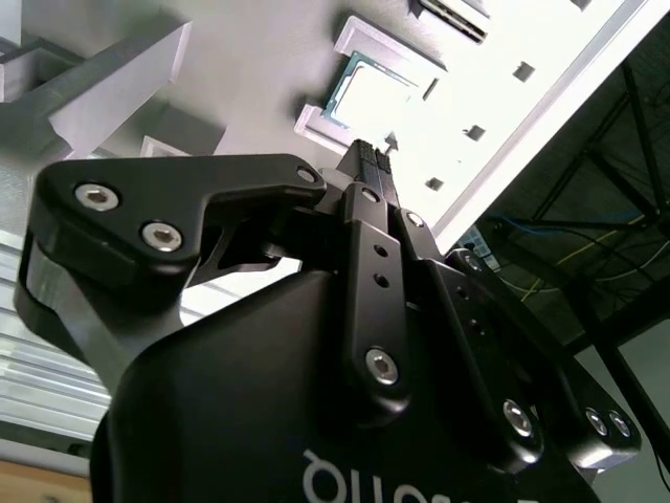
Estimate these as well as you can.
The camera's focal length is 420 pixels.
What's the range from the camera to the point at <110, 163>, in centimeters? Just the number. 8.3
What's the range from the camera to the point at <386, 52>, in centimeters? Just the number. 20.3
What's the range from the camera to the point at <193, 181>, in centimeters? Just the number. 9.2
